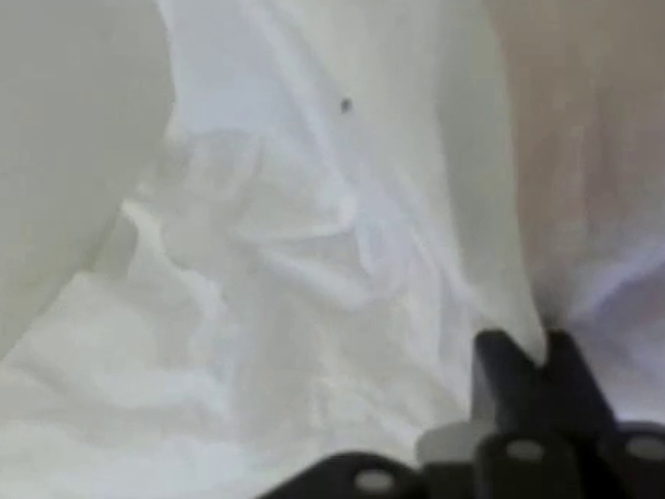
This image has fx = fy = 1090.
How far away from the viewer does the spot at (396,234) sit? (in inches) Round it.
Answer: 7 inches
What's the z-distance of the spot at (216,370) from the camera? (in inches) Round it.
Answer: 8 inches
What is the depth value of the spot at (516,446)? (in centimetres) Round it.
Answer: 13 centimetres
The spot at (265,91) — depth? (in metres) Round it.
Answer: 0.19 metres
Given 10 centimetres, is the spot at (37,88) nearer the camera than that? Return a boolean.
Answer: False
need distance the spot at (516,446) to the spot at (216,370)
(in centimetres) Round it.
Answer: 9 centimetres
